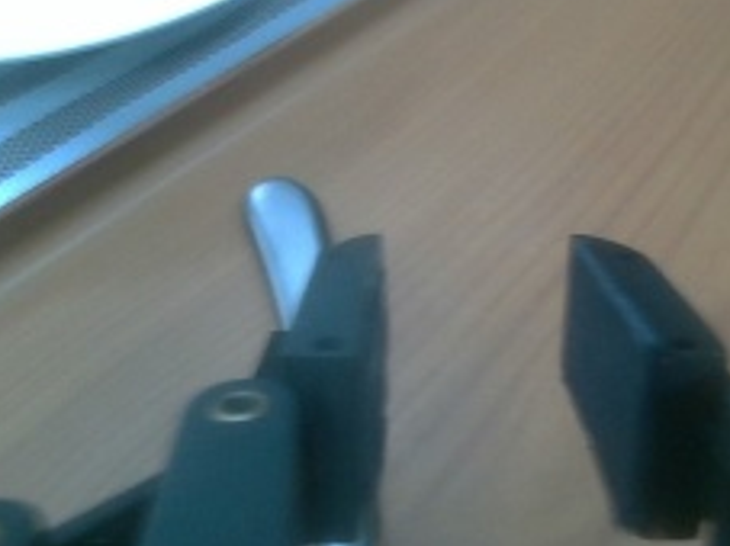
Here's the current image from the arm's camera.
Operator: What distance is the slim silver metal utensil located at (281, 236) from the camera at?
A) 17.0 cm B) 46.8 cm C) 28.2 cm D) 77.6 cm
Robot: A
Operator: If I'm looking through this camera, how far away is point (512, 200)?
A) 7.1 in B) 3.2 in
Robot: A
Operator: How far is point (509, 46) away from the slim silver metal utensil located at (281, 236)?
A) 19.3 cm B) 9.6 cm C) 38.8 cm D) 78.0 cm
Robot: B
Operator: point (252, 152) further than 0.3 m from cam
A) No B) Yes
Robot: A
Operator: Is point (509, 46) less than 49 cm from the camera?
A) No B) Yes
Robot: B
